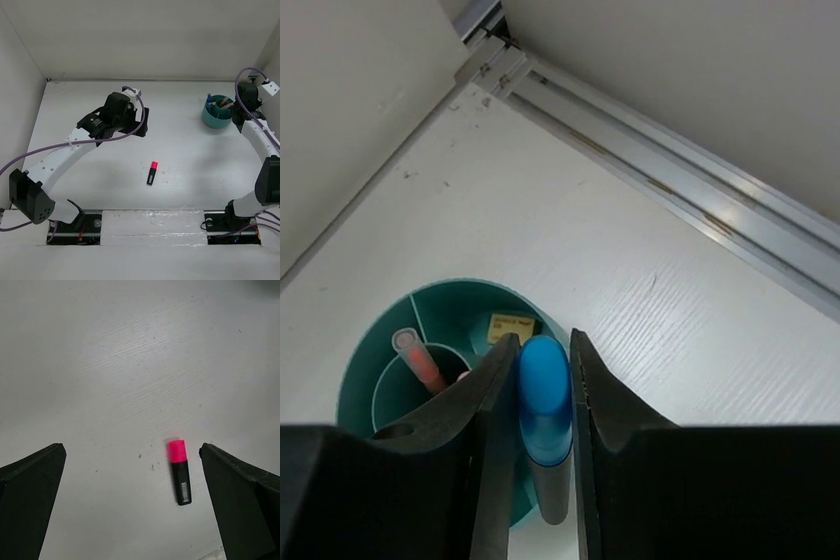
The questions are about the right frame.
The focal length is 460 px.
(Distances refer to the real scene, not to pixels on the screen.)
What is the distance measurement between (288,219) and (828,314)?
45.4 centimetres

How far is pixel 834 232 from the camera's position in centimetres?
32.6

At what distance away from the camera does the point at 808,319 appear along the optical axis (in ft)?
1.009

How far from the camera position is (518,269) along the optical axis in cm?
37.4

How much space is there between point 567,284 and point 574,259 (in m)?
0.021

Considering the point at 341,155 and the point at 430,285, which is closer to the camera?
the point at 430,285

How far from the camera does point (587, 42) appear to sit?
0.402 metres

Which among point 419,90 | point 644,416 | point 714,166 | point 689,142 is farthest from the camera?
point 419,90

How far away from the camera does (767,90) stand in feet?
0.978

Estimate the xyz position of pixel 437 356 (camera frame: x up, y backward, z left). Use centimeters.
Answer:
(-4.1, -24.5, 6.5)

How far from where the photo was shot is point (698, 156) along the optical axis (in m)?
0.379

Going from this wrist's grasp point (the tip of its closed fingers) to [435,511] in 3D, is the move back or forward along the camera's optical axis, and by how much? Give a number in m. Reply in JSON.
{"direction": "back", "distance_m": 0.095}

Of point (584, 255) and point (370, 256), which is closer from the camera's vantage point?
point (584, 255)

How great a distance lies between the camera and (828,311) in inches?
12.16

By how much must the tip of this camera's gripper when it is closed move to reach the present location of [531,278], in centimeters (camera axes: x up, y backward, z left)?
(2.2, -22.0, 1.9)

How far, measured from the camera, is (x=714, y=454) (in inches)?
1.26

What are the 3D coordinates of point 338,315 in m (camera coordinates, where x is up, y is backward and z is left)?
(-0.031, -0.406, 0.195)

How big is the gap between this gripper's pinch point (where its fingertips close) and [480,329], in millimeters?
198

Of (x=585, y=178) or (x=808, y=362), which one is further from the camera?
(x=585, y=178)

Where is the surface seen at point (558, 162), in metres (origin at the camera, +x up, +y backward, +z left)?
(0.100, -0.394, 0.001)

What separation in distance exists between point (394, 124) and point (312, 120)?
0.077m

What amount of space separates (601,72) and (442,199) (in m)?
0.186

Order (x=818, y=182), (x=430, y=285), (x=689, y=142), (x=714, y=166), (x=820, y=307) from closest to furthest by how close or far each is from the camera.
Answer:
(x=430, y=285), (x=820, y=307), (x=818, y=182), (x=714, y=166), (x=689, y=142)

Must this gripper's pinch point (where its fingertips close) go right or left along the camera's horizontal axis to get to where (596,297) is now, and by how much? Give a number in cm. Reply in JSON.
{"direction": "right", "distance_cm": 3.2}

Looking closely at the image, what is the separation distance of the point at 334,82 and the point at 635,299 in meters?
0.302

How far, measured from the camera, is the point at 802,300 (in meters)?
0.313

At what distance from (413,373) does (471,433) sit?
0.199 metres
